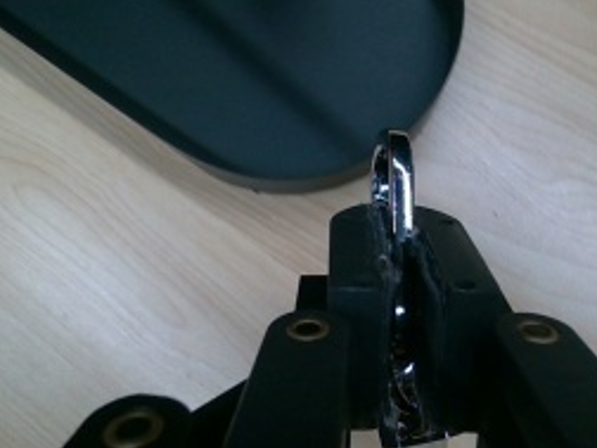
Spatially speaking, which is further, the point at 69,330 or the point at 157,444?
the point at 69,330

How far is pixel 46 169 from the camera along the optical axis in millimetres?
252

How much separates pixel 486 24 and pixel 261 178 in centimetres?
13.4

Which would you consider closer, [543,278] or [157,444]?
[157,444]

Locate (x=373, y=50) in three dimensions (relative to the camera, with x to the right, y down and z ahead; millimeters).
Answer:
(36, -82, 242)

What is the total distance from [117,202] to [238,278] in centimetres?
6.7

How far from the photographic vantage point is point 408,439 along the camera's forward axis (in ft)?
0.301

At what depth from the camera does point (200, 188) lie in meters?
0.243

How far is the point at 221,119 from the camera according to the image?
0.244 meters

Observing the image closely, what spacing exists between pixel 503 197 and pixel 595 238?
4.6 cm

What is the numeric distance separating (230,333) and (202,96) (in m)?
0.110

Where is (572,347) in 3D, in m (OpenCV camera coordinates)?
(0.038, 0.017, 0.068)

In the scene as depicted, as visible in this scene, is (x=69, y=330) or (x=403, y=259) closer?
(x=403, y=259)

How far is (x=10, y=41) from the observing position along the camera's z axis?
0.866 ft

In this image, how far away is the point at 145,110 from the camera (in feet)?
0.818

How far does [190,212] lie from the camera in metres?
0.242

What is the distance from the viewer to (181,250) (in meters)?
0.240

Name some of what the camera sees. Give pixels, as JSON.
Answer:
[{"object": "shiny metal ring", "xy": [394, 171]}]
